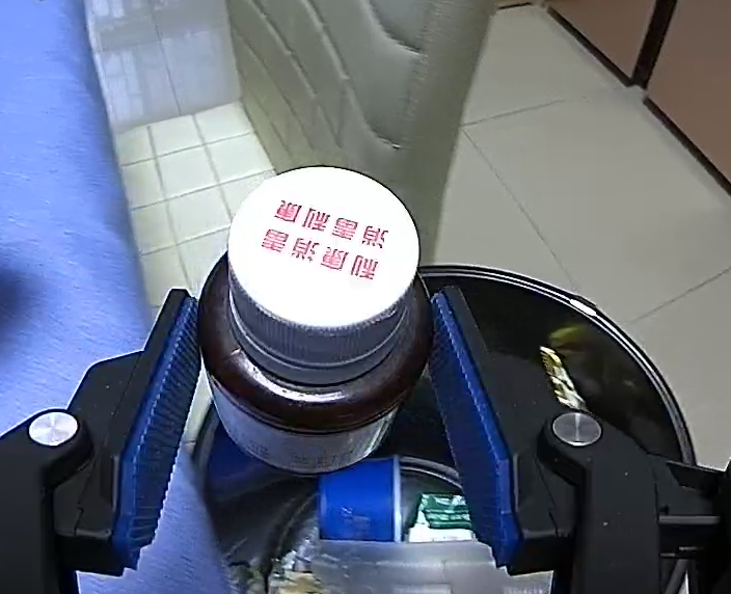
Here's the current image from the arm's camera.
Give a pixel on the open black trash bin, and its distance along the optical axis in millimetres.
(x=656, y=382), 282 mm

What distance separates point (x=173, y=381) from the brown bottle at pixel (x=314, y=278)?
I'd say 29 mm.

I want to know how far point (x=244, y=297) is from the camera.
Roughly 93 mm.

